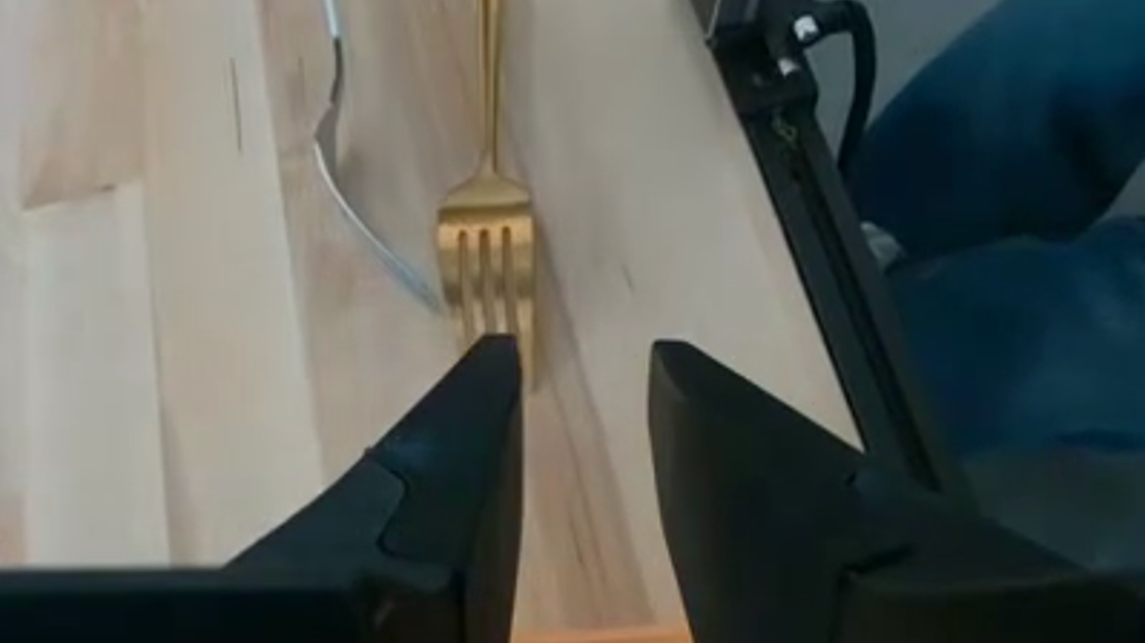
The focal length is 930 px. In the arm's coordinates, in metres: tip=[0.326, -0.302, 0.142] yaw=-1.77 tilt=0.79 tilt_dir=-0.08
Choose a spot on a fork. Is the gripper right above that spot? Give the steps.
Fork: at (483, 219)
Where the gripper would land: (611, 523)
Gap right in the picture ~ -0.032 m
Gap up in the picture ~ 0.081 m
Picture right, in the arm's axes = (cos(yaw), sin(yaw)) = (cos(-1.77), sin(-1.77)) = (-0.198, -0.980)
Picture up, in the arm's axes = (-sin(yaw), cos(yaw)) = (0.980, -0.198)
Move = gap right * picture right + gap up * picture up = -0.032 * (-0.198, -0.980) + 0.081 * (0.980, -0.198) = (0.086, 0.015) m
New position = tip + move = (0.326, -0.302) + (0.086, 0.015) = (0.412, -0.287) m
Distance to move = sqrt(0.086**2 + 0.015**2) = 0.087 m
Lined up (within 0.02 m)? 0.087 >= 0.02, so no
